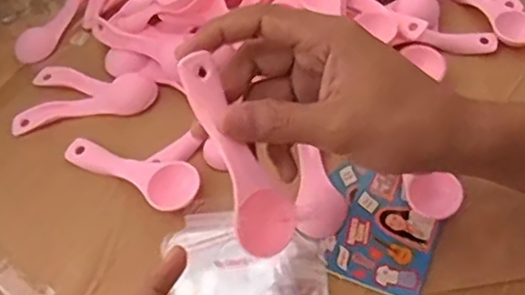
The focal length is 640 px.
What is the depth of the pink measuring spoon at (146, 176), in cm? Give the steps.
Edge pixels: (64, 156), (199, 187)
Real size across the line of sight: about 9.8 cm
Apparent size = sqrt((199 - 64)^2 + (187 - 156)^2) = 139 px
Distance = focal length * real size / apparent size = 640 * 9.8 / 139 = 45.1 cm
